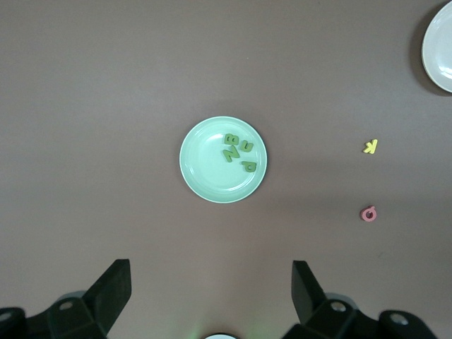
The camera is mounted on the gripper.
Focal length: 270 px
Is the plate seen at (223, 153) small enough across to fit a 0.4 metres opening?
Yes.
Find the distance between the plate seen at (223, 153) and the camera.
64.1 centimetres.
